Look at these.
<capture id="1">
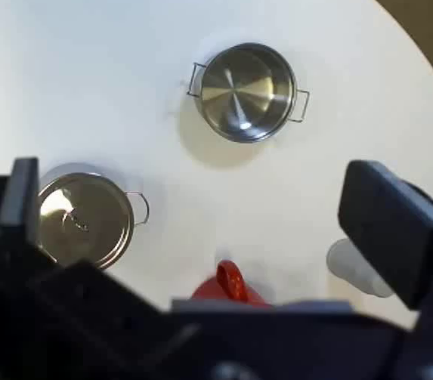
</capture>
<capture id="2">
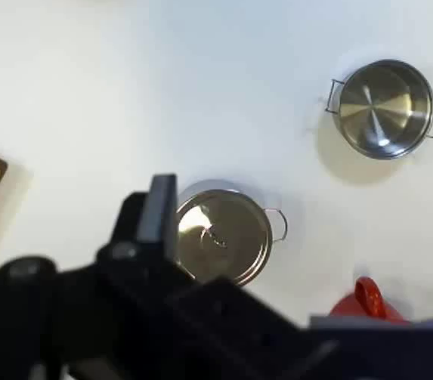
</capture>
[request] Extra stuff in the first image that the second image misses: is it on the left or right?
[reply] Right.
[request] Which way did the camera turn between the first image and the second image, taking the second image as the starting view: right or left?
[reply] Right.
